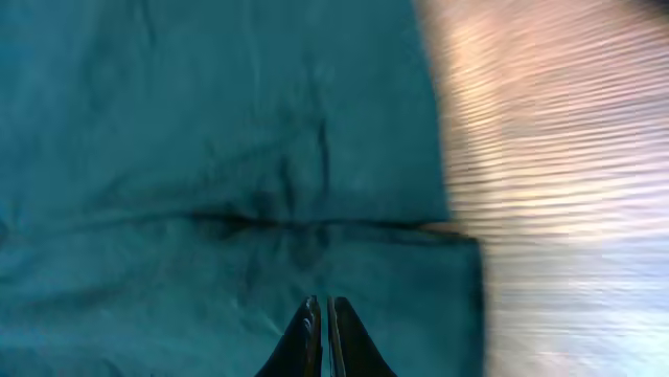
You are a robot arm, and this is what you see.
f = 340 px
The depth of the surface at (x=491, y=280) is 14.8 cm.
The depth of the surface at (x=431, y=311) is 15.4 cm.
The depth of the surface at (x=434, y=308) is 15.3 cm.
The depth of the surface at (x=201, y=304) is 19.5 cm.
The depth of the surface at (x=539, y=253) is 14.2 cm.
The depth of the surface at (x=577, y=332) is 13.7 cm.
